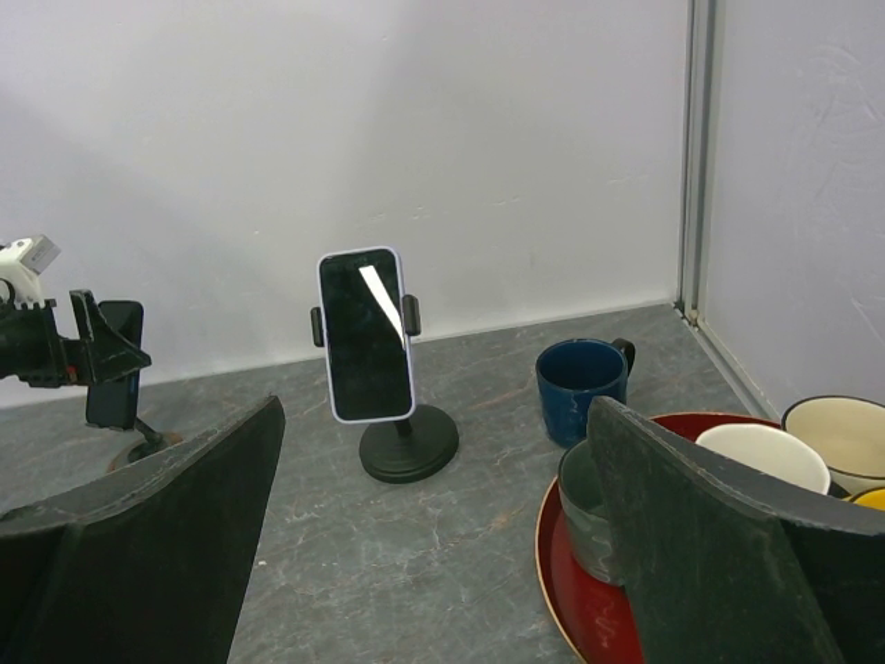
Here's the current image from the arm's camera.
Question: What's the phone at pixel (361, 282)'s width in millimetres?
Answer: About 73 millimetres.

Question: How long is the phone at pixel (361, 282) at its longest point in millimetres?
Answer: I'd put the phone at pixel (361, 282) at 148 millimetres.

Question: Let me check the distance from the black stand at pixel (407, 450) to the phone at pixel (361, 282). In millimetres, please.
Answer: Estimated: 209 millimetres.

Question: Which of these two is further from the camera: the black stand at pixel (407, 450), the phone at pixel (361, 282)?
Answer: Farther: the black stand

